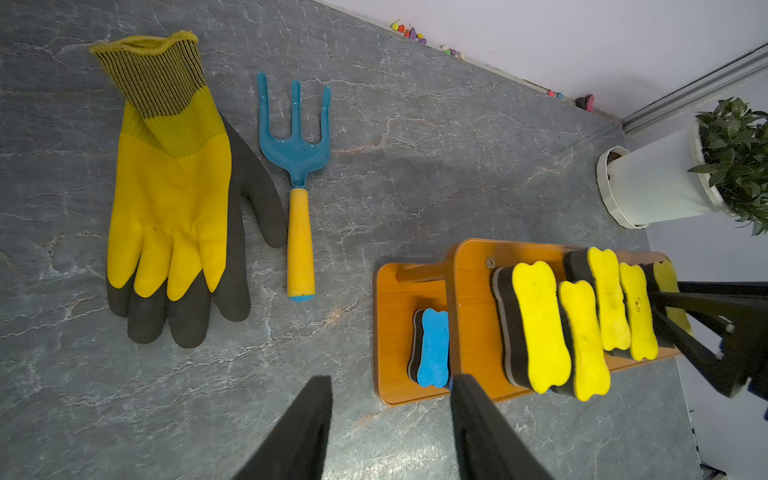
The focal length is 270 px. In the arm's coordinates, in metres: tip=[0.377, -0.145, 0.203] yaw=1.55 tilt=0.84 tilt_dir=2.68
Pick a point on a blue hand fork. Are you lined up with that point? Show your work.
Blue hand fork: at (297, 165)
Going straight down, the gripper lands at: (303, 343)
Gap right in the picture ≈ -0.022 m
Gap up in the picture ≈ 0.162 m
Picture right, in the arm's axes = (cos(yaw), sin(yaw)) = (cos(1.55), sin(1.55)) = (0.021, 1.000)
Picture up, in the arm's axes = (-sin(yaw), cos(yaw)) = (-1.000, 0.021)
Move = gap right × picture right + gap up × picture up = -0.022 × (0.021, 1.000) + 0.162 × (-1.000, 0.021) = (-0.162, -0.019) m
Target = tip + move = (0.377, -0.145) + (-0.162, -0.019) = (0.215, -0.164) m
Length of the move = √((-0.162)² + (-0.019)²) = 0.163 m
Lined up (within 0.02 m)? 0.163 ≥ 0.02, so no
